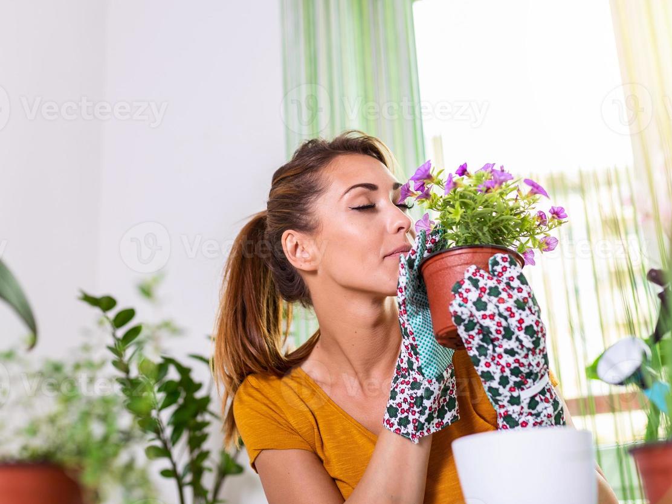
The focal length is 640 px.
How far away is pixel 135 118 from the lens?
2.38 m

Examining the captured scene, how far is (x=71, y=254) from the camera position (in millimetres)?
2085

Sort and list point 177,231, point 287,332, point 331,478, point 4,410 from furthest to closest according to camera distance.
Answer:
1. point 177,231
2. point 287,332
3. point 331,478
4. point 4,410

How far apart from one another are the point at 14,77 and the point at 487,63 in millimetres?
1394

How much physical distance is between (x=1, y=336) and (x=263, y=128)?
39.9 inches

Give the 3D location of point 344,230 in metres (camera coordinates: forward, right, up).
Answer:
(1.22, 0.02, 0.04)

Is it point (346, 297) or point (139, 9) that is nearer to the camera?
point (346, 297)

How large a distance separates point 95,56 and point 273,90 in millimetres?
714

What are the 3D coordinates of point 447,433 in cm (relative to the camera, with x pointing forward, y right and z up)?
(112, 20, -32)

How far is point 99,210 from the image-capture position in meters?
2.31

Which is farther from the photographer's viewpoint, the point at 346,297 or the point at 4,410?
the point at 346,297

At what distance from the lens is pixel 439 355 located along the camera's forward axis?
2.84 feet

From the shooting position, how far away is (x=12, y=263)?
1.76 m

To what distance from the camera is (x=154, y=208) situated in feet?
7.45

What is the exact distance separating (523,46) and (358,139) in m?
0.74

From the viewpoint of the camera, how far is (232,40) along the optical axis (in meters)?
2.30

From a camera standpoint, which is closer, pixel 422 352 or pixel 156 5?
pixel 422 352

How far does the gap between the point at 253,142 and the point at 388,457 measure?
1.46 metres

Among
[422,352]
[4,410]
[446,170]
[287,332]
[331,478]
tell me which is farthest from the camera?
[446,170]

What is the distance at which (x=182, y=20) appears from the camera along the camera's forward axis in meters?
2.41

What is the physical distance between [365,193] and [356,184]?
1.2 inches

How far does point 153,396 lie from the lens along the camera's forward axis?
1189 millimetres

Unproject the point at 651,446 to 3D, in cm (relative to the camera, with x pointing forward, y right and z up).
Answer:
(48, 24, -15)
